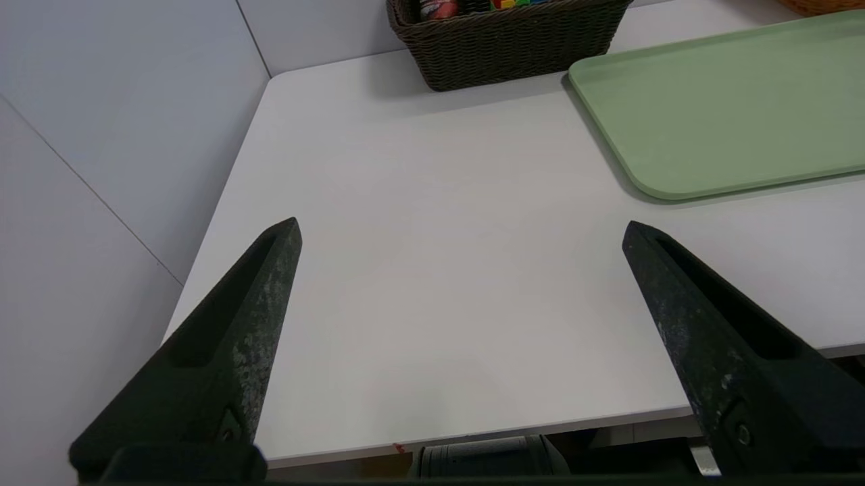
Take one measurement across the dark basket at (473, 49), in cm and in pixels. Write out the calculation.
Actual span ≈ 25.0 cm
Edges: (407, 45), (609, 45)
Span in pixels = 609 − 407 = 202 px
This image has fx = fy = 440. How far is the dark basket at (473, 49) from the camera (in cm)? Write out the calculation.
Depth = focal length × actual span ÷ span in pixels = 440 × 25.0 ÷ 202 = 54.5 cm
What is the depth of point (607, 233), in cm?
36.5
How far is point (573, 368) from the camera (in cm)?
29.0
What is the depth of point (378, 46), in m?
0.69
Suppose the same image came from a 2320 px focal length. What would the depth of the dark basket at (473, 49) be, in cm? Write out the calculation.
Depth = focal length × actual span ÷ span in pixels = 2320 × 25.0 ÷ 202 = 287.1 cm
